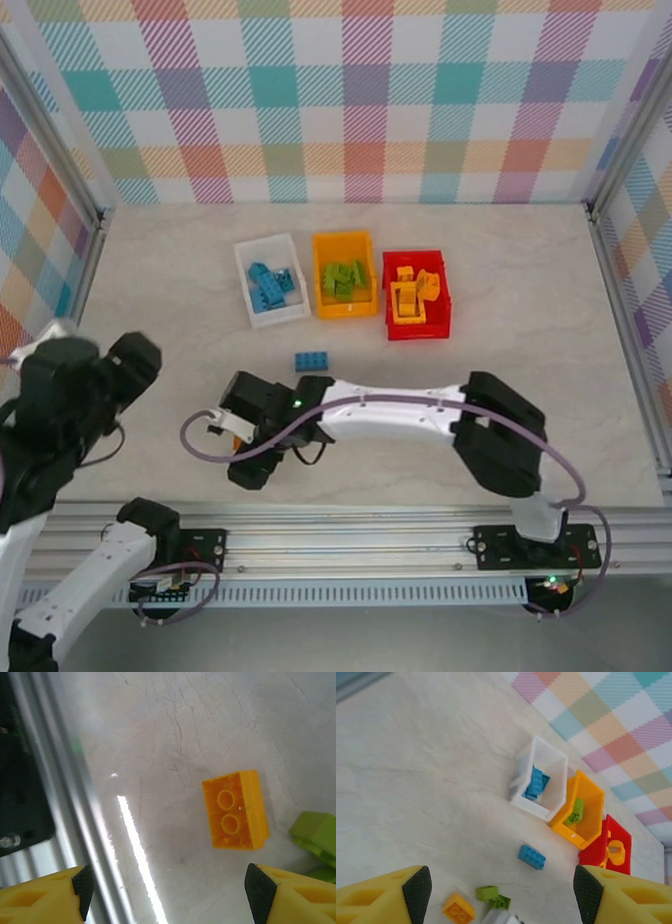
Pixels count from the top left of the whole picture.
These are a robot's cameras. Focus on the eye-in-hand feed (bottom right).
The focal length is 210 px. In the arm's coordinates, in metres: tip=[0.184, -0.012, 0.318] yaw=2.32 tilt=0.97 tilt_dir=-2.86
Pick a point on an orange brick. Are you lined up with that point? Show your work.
Orange brick: pixel (459, 910)
Where the gripper would land, going straight down: (397, 880)
Gap right in the image ≈ 0.098 m
Gap up in the image ≈ -0.047 m
Image right, in the arm's axes = (cos(yaw), sin(yaw)) = (cos(2.32), sin(2.32)) = (-0.681, 0.732)
Image up, in the arm's axes = (-sin(yaw), cos(yaw)) = (-0.732, -0.681)
Move = gap right × image right + gap up × image up = 0.098 × (-0.681, 0.732) + (-0.047) × (-0.732, -0.681) = (-0.032, 0.104) m
Target = tip + move = (0.184, -0.012) + (-0.032, 0.104) = (0.152, 0.092) m
Length of the move = √((-0.032)² + 0.104²) = 0.109 m
Lined up (within 0.02 m)? 0.109 ≥ 0.02, so no
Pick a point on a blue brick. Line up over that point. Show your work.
Blue brick: pixel (531, 856)
Where the gripper would land, going straight down: (397, 880)
Gap right in the image ≈ 0.262 m
Gap up in the image ≈ 0.047 m
Image right, in the arm's axes = (cos(yaw), sin(yaw)) = (cos(2.32), sin(2.32)) = (-0.681, 0.732)
Image up, in the arm's axes = (-sin(yaw), cos(yaw)) = (-0.732, -0.681)
Move = gap right × image right + gap up × image up = 0.262 × (-0.681, 0.732) + 0.047 × (-0.732, -0.681) = (-0.213, 0.160) m
Target = tip + move = (0.184, -0.012) + (-0.213, 0.160) = (-0.029, 0.148) m
Length of the move = √((-0.213)² + 0.160²) = 0.266 m
Lined up to begin with (within 0.02 m)? 0.266 ≥ 0.02, so no
